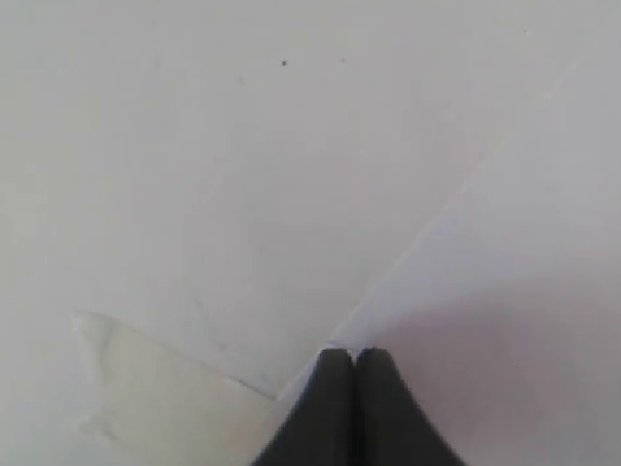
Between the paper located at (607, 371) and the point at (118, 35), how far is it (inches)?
4.9 inches
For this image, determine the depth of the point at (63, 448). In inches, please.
4.5 inches
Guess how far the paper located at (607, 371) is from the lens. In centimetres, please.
13.8 centimetres
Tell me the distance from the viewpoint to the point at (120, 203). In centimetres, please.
12.3 centimetres
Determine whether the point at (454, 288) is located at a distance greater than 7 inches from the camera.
no
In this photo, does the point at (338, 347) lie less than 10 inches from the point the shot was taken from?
yes
